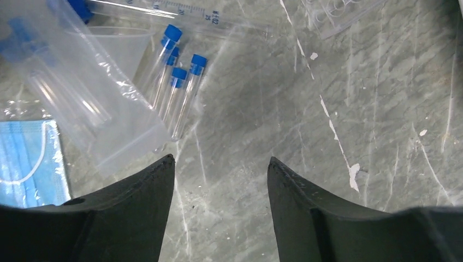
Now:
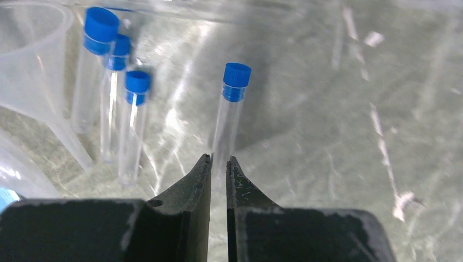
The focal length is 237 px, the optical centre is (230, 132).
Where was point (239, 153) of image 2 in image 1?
[238, 130]
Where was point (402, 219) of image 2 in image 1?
[357, 190]
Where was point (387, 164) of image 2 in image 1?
[337, 139]
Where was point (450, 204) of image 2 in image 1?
[386, 174]
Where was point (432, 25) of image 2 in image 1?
[341, 50]
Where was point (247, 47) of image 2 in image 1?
[245, 58]
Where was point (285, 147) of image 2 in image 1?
[269, 125]
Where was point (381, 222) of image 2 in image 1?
[344, 194]
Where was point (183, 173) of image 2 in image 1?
[197, 146]
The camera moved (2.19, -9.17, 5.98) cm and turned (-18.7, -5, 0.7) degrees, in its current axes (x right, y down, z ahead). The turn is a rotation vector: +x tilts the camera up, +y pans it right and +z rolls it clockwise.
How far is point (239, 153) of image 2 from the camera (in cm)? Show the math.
In image 1: (238, 130)
Lens distortion: small
Without the rotation = (238, 130) rotated by (18.7, 5, -0.7) degrees = (260, 49)
Shift in y = 49 - 153 = -104 px
Pixels from centre = 49 - 132 = -83 px
Depth = (focal length * move down - pixels from centre * move ahead) / shift = (237 * (-9.17) - (-83) * 5.98) / (-104) = (-2173.29 - (-496.34)) / (-104) = -1676.95 / (-104) = 16.1 cm
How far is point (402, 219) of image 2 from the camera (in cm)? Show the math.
In image 1: (357, 190)
Lens distortion: small
Without the rotation = (357, 190) rotated by (18.7, 5, -0.7) degrees = (382, 111)
Shift in y = 111 - 219 = -108 px
Pixels from centre = 111 - 132 = -21 px
Depth = (focal length * move down - pixels from centre * move ahead) / shift = (237 * (-9.17) - (-21) * 5.98) / (-108) = (-2173.29 - (-125.58)) / (-108) = -2047.71 / (-108) = 19.0 cm
